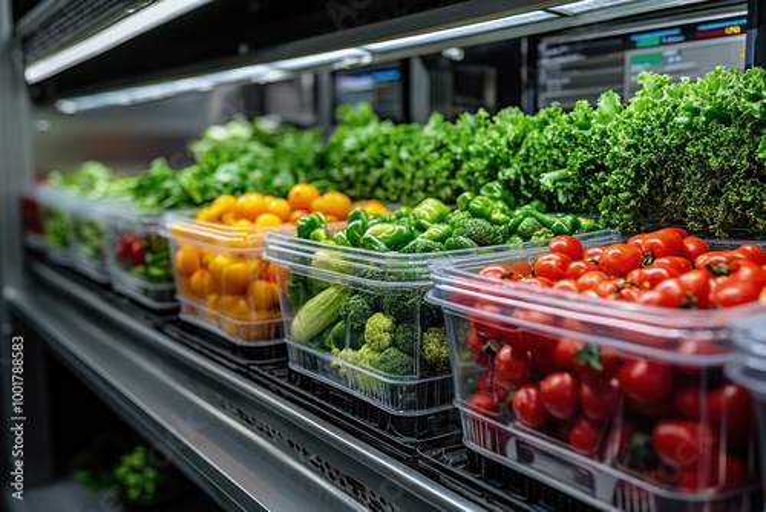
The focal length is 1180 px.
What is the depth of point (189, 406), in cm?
114.3
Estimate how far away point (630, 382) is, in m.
0.70
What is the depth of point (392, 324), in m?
0.90
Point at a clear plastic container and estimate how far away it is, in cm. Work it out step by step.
Location: (377, 299)
Edge pixels: (267, 238), (451, 391)
Size in the image = √((451 - 267)² + (391 - 238)²) = 239 px
Physical size ≈ 18.6 cm
Distance from the camera = focal length × physical size / size in the image = 1180 × 18.6 / 239 = 91.8 cm
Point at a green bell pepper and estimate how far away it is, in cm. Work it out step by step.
Location: (389, 235)
Edge pixels: (363, 235), (414, 236)
Size in the image = √((414 - 363)² + (236 - 235)²) = 51 px
Physical size ≈ 4.1 cm
Distance from the camera = focal length × physical size / size in the image = 1180 × 4.1 / 51 = 94.9 cm
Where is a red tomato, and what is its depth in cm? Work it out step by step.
Location: (684, 443)
Edge pixels: (651, 437), (716, 449)
Size in the image = √((716 - 651)² + (449 - 437)²) = 66 px
Physical size ≈ 3.8 cm
Distance from the camera = focal length × physical size / size in the image = 1180 × 3.8 / 66 = 67.9 cm
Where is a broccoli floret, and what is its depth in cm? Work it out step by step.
Location: (480, 232)
Edge pixels: (455, 227), (504, 238)
Size in the image = √((504 - 455)² + (238 - 227)²) = 50 px
Physical size ≈ 4.1 cm
Distance from the camera = focal length × physical size / size in the image = 1180 × 4.1 / 50 = 96.8 cm
